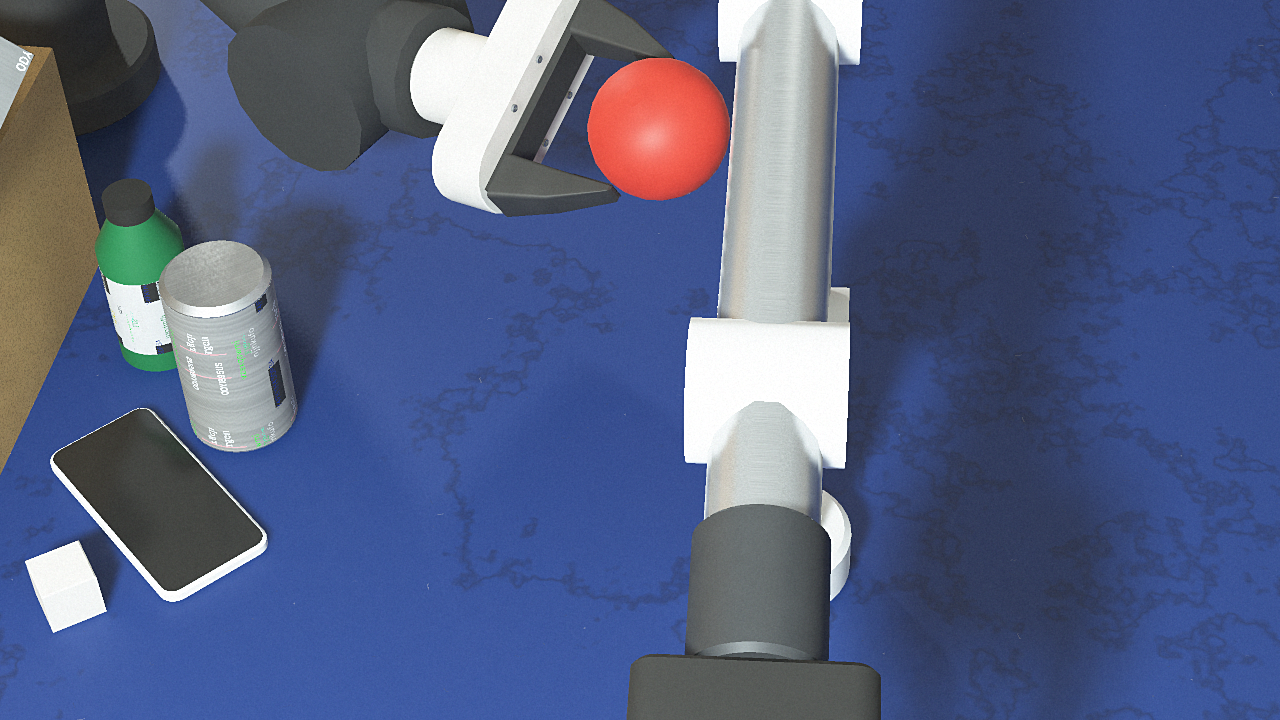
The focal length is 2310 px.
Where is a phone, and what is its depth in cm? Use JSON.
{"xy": [159, 504], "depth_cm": 137.9}
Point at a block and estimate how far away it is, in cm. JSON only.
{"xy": [66, 586], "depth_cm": 130.5}
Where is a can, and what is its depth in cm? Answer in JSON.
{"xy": [229, 345], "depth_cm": 135.1}
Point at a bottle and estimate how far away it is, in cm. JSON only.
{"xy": [137, 271], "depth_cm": 141.1}
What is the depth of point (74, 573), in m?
1.31
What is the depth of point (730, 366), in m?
0.96
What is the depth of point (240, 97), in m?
1.47
